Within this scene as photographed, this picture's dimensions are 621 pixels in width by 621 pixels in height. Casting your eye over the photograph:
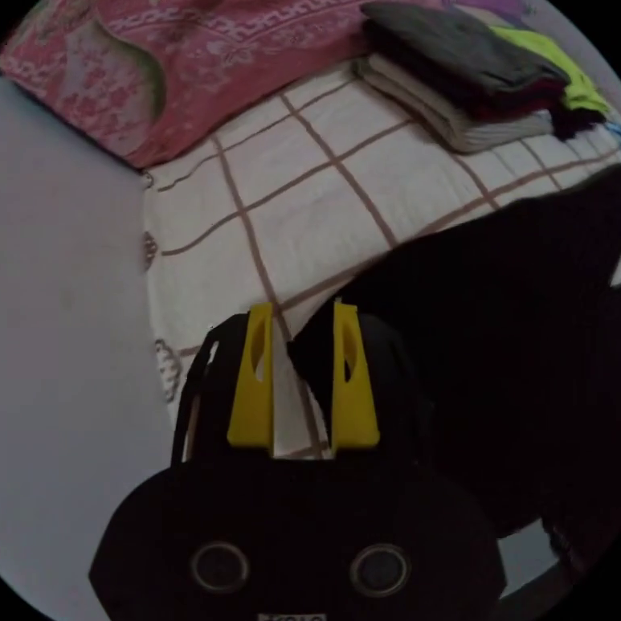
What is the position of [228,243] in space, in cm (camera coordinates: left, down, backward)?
(15.5, -13.0, -40.2)

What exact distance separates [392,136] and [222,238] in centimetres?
39.4

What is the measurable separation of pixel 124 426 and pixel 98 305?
0.198 metres

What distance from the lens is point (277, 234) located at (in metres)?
0.378

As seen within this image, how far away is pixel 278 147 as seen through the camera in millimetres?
414

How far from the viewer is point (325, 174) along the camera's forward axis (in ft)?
1.227

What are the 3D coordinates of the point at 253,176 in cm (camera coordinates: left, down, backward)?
(11.7, -28.4, -41.8)

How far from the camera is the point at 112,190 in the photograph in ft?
1.103

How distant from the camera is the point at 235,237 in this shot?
1.313 ft

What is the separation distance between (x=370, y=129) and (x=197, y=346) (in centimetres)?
53.9

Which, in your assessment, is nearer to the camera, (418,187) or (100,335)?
(100,335)

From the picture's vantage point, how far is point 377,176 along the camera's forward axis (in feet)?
1.132

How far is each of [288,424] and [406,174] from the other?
45.0 centimetres

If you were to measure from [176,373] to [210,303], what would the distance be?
141 millimetres

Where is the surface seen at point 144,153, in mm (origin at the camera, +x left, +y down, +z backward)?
(396, -385, -371)

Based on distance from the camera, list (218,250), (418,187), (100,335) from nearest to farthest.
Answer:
(100,335), (418,187), (218,250)

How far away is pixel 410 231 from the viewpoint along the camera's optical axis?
314 millimetres

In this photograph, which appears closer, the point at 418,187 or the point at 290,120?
the point at 418,187

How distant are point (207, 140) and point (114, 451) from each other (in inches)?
28.02

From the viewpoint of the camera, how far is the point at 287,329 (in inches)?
13.58

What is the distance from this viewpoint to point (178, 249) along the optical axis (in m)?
0.424

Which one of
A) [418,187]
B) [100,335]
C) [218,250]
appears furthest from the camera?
[218,250]

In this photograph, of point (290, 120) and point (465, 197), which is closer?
point (465, 197)
